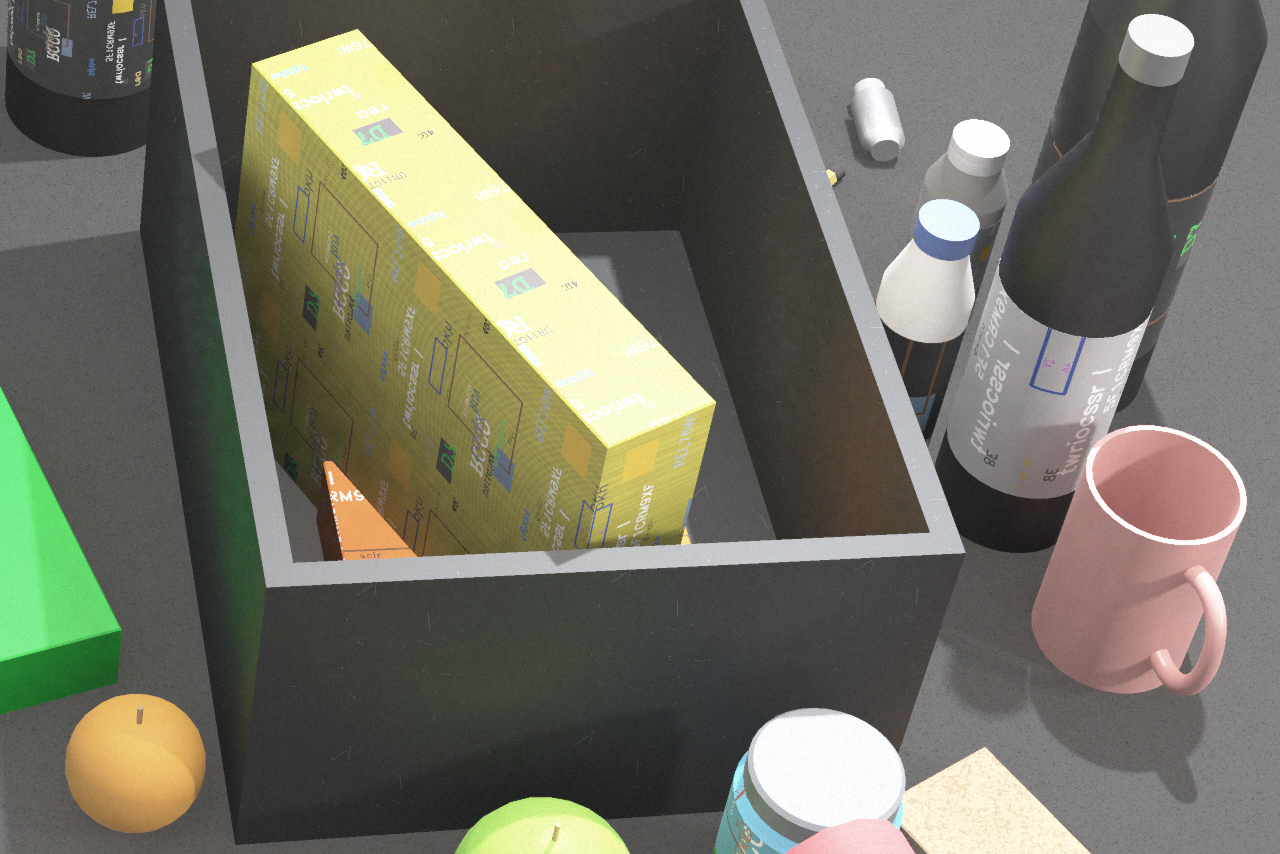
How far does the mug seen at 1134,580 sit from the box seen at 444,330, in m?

The direct distance between the box seen at 444,330 and the mug seen at 1134,580 works out to 0.35 m.

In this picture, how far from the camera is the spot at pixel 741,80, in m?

The spot at pixel 741,80 lies at roughly 1.68 m from the camera.

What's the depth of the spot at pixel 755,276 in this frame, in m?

The camera sees the spot at pixel 755,276 at a depth of 1.67 m.

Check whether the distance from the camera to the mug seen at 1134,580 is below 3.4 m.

yes

